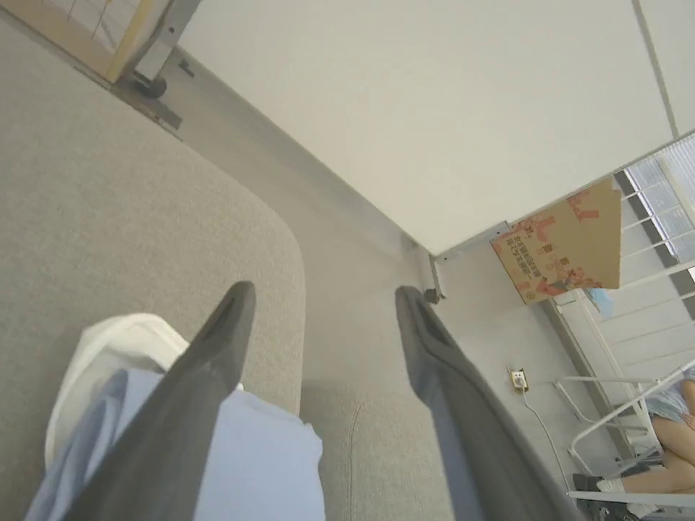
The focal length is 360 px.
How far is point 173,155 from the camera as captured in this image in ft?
1.11

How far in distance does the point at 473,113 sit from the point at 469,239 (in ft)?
1.64

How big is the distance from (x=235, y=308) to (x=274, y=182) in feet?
3.39

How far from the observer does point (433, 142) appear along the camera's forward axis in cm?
104.3

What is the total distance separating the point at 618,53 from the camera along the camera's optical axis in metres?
0.89

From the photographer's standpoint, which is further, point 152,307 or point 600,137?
point 600,137

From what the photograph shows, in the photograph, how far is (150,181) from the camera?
300 millimetres

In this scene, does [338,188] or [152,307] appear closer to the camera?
[152,307]

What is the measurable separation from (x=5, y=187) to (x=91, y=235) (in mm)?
58

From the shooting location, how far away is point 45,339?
0.614 ft

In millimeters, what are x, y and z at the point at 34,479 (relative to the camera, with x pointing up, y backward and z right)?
(-111, -159, -158)

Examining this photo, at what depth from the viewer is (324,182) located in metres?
1.13

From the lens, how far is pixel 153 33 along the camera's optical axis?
0.70 metres

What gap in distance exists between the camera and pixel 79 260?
0.22 metres

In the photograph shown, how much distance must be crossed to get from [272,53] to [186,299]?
0.77 meters

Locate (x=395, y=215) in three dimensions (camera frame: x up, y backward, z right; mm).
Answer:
(152, -1243, 163)

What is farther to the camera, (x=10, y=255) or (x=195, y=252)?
(x=195, y=252)
